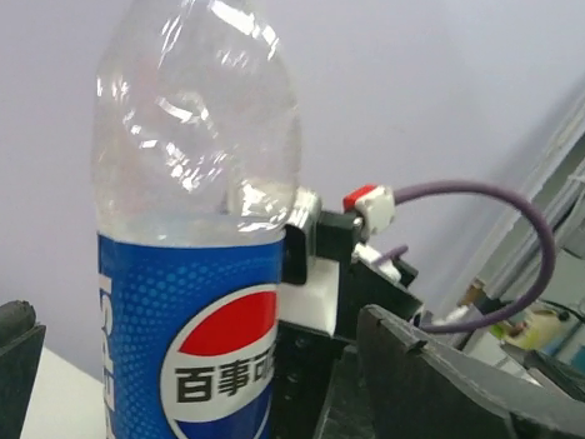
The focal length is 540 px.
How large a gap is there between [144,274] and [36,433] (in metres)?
0.563

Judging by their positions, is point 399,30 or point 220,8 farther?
point 399,30

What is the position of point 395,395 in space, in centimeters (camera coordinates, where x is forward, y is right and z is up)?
(11.8, 2.2, -3.8)

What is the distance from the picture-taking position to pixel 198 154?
0.459 feet

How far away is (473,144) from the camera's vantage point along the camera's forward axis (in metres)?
0.846

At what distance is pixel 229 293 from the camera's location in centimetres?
14.1

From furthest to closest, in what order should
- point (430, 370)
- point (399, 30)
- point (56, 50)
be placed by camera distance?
point (399, 30), point (56, 50), point (430, 370)

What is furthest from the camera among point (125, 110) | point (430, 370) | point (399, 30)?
point (399, 30)

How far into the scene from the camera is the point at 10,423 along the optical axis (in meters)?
0.117

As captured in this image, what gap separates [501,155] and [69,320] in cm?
69.7

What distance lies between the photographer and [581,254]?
0.763 metres

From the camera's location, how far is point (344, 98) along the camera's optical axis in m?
0.797

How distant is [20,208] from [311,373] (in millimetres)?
679

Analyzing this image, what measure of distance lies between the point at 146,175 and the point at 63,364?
0.695 meters

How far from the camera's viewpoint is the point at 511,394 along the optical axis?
8.9cm

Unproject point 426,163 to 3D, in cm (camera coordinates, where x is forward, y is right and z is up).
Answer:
(83.7, 19.3, 8.1)

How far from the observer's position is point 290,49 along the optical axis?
77.2cm

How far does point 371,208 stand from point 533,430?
17.8 centimetres

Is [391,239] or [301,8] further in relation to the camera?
[391,239]

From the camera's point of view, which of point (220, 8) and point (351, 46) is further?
point (351, 46)

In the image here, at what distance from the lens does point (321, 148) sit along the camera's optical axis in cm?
80.5

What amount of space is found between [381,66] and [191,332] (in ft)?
2.359

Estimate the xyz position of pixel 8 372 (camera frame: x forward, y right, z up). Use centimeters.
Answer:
(11.6, -6.6, -3.6)
